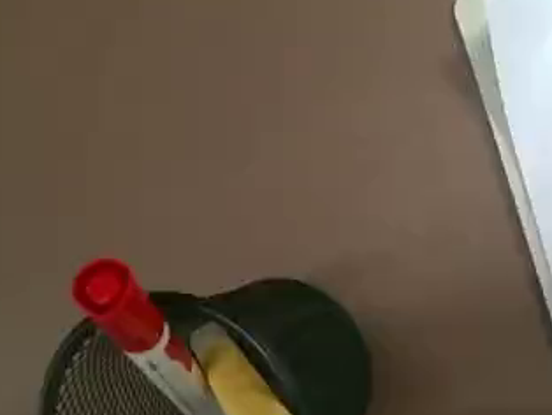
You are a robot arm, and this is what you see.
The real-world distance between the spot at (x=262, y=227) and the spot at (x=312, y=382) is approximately 95 millimeters.
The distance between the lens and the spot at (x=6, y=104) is 339 millimeters.
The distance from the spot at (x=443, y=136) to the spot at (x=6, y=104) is 203 millimeters.
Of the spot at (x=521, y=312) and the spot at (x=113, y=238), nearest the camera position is the spot at (x=521, y=312).
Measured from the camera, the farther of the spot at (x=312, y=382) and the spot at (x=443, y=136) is the spot at (x=443, y=136).
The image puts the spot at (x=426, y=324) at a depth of 268 millimeters.
